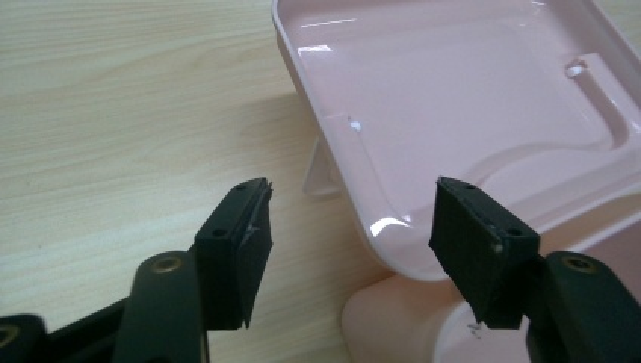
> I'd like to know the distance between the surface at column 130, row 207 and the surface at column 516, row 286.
22.1 cm
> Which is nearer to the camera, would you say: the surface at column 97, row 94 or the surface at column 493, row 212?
the surface at column 493, row 212
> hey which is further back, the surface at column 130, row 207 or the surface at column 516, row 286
the surface at column 130, row 207
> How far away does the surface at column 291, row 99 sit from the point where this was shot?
26.5 cm
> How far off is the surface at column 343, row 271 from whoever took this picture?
24.2 cm
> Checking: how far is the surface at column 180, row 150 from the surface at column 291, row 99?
9.3 cm
